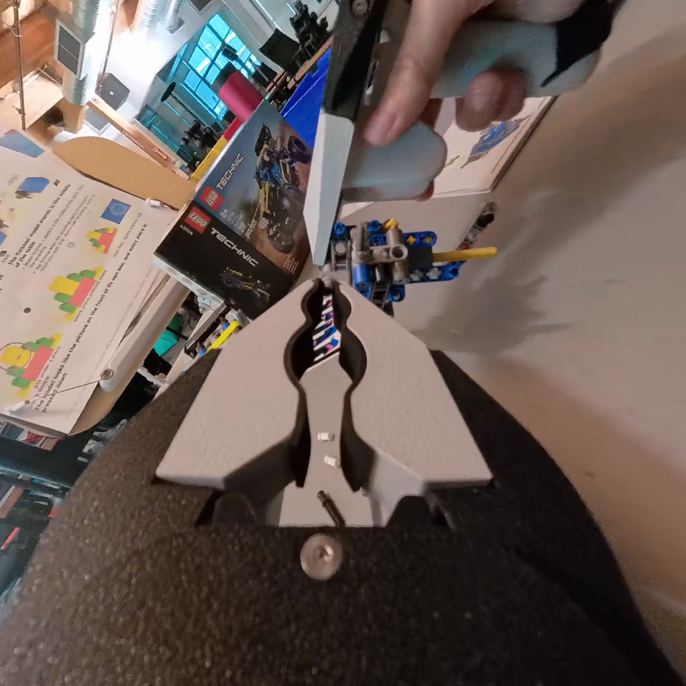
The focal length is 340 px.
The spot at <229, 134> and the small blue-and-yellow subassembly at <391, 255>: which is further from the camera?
spot at <229, 134>
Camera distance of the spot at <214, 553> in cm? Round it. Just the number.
5
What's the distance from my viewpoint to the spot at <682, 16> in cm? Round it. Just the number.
21
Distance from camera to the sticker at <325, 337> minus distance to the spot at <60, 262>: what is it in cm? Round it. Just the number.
-7
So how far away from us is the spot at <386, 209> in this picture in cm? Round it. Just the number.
34
